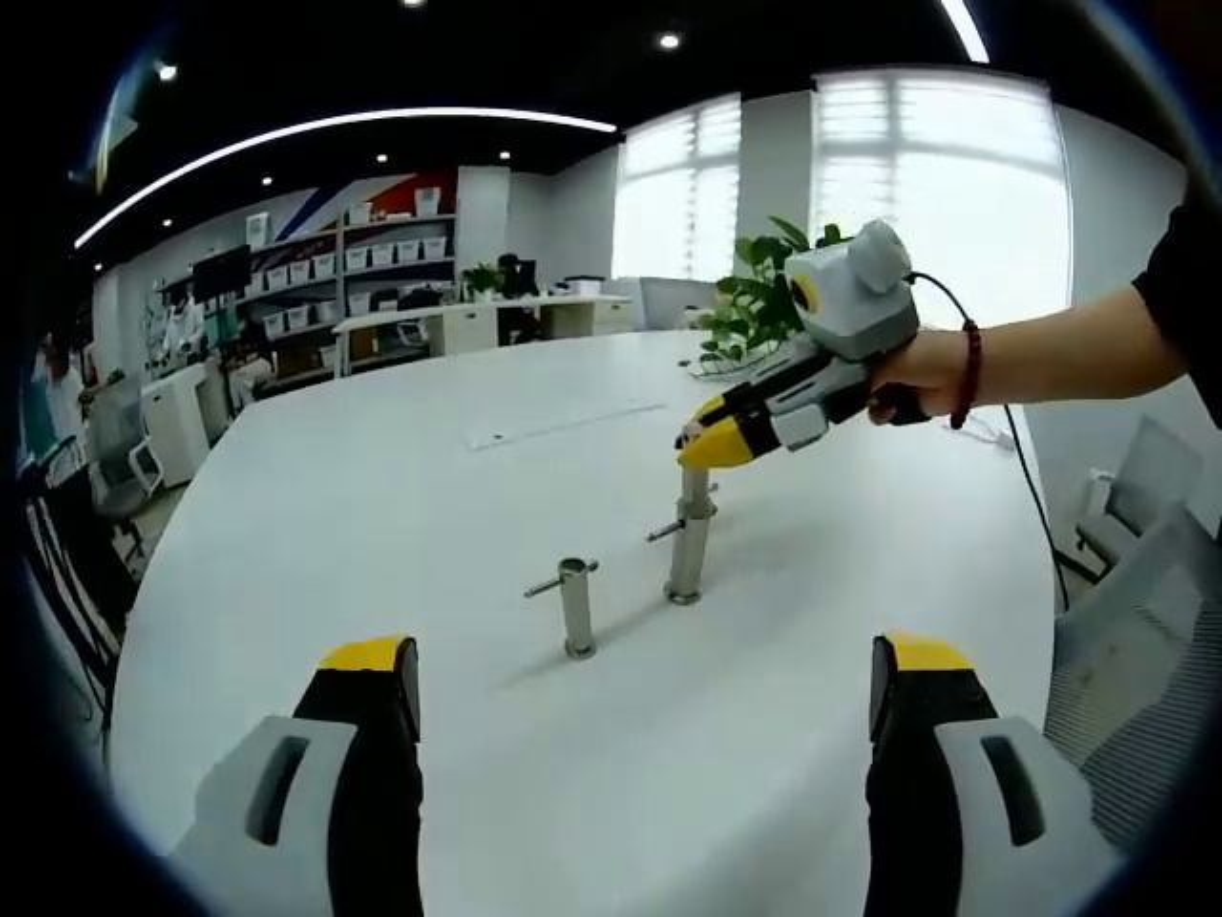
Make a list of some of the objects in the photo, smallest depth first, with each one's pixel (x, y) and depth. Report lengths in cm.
- green potted plant: [482, 281], 298.6 cm
- white window blind: [676, 191], 327.6 cm
- white desk: [577, 314], 344.4 cm
- white storage bin: [358, 256], 353.6 cm
- white storage bin: [327, 310], 355.4 cm
- white storage bin: [426, 199], 383.1 cm
- white storage bin: [407, 251], 392.9 cm

